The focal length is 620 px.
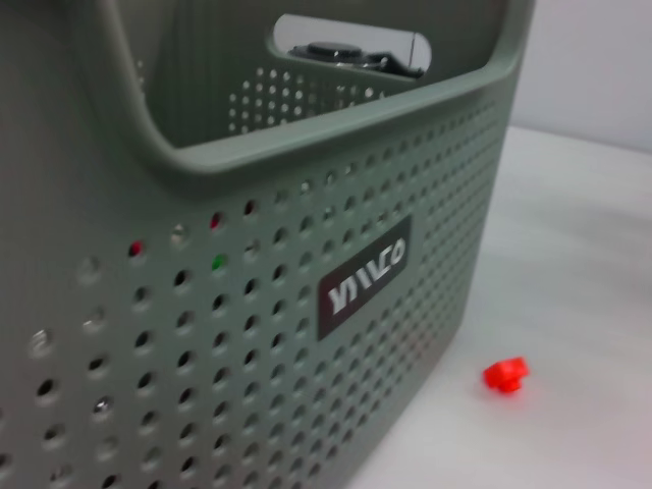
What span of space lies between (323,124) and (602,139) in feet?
2.470

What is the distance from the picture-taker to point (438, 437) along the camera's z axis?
283mm

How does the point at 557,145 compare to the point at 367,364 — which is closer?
the point at 367,364

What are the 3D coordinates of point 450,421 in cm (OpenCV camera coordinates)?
(6.1, 8.1, 29.3)

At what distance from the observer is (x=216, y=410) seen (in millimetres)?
152

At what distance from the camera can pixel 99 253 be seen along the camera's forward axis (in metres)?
0.109

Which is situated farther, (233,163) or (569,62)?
(569,62)

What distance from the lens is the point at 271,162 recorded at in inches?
5.43

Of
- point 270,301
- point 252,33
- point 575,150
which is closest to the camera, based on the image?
point 270,301

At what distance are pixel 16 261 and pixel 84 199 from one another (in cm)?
1.4

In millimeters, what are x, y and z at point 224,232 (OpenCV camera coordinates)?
(-21, -3, 134)

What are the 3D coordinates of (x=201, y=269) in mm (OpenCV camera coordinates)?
(-25, 4, 131)

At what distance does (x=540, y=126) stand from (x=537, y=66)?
0.077 meters

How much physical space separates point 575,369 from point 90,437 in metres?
0.285

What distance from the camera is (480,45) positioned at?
0.327 m

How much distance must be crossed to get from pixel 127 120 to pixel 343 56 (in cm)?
44.4

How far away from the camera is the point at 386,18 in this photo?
35.7 centimetres

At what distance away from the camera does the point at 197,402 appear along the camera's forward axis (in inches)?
5.69

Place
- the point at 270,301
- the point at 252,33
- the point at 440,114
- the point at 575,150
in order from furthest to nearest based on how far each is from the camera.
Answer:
1. the point at 575,150
2. the point at 252,33
3. the point at 440,114
4. the point at 270,301

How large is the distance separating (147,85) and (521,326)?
0.283 m

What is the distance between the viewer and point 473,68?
0.334 meters

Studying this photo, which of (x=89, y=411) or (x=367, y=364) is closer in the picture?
(x=89, y=411)

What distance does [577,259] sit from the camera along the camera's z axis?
1.537 ft
